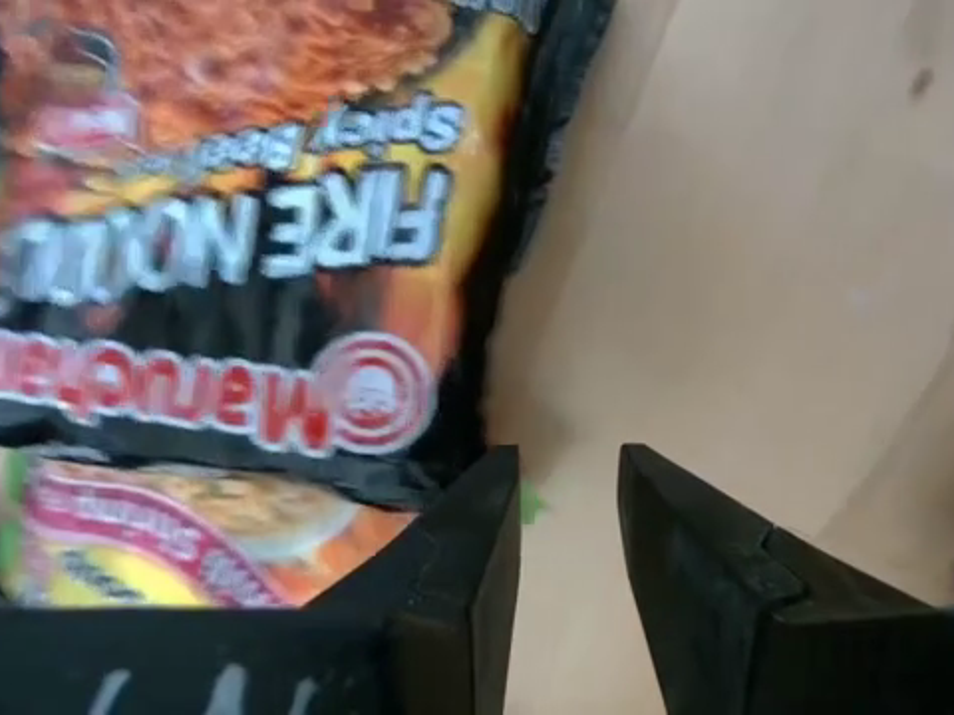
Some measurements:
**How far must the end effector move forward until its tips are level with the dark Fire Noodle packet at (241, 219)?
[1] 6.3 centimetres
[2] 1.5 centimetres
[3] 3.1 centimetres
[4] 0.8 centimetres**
[3] 3.1 centimetres

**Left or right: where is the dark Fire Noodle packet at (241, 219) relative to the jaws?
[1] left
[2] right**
[1] left

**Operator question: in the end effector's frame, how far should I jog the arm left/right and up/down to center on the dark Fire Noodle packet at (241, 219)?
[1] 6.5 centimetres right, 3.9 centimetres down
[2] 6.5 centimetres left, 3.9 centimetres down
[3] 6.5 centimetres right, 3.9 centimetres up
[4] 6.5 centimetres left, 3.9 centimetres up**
[4] 6.5 centimetres left, 3.9 centimetres up

